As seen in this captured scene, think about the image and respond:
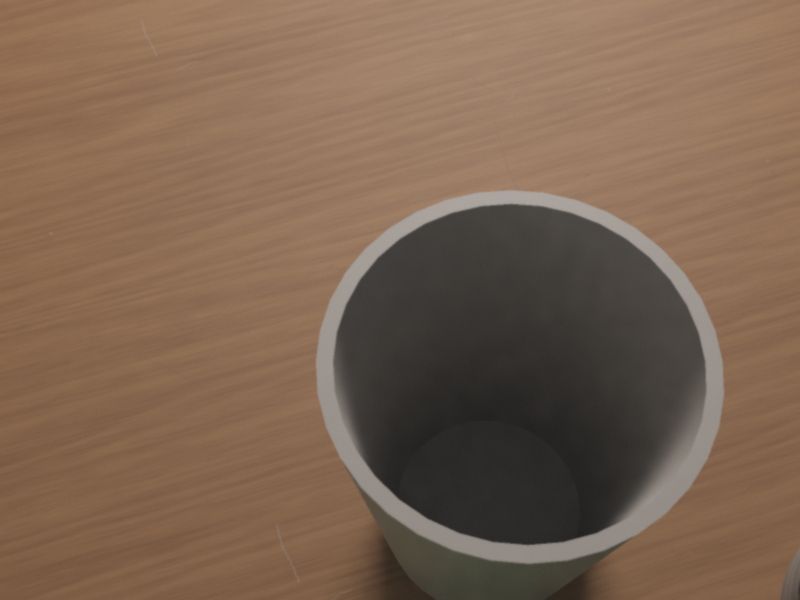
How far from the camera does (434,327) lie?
0.25m

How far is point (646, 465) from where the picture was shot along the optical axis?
0.23 meters

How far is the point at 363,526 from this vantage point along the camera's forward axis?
0.916 ft

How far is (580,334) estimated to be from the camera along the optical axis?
244 mm

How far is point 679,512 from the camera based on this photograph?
28.1 cm

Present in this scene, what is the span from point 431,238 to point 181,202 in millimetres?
123

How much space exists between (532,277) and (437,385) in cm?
4.3

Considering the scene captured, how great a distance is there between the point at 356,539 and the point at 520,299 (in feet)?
0.25

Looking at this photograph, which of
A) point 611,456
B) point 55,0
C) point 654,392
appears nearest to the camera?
point 654,392

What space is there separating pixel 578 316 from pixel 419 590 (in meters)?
0.08

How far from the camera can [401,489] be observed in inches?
11.00

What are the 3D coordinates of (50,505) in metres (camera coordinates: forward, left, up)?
(0.282, 0.086, -0.050)

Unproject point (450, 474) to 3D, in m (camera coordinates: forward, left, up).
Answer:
(0.281, -0.012, -0.043)

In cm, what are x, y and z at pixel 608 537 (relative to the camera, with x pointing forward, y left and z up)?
(18.8, -3.4, -3.9)

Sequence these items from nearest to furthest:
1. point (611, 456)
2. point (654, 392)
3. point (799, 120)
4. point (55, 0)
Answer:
point (654, 392) → point (611, 456) → point (799, 120) → point (55, 0)

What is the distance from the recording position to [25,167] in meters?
0.33

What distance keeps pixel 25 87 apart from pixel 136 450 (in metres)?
0.12

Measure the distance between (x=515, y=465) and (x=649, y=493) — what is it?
7.6 centimetres

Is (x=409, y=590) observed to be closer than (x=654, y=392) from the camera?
No

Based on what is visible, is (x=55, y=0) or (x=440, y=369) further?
(x=55, y=0)

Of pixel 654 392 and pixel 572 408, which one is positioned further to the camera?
pixel 572 408

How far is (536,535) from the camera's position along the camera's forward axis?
274 mm

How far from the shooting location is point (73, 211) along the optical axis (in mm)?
321
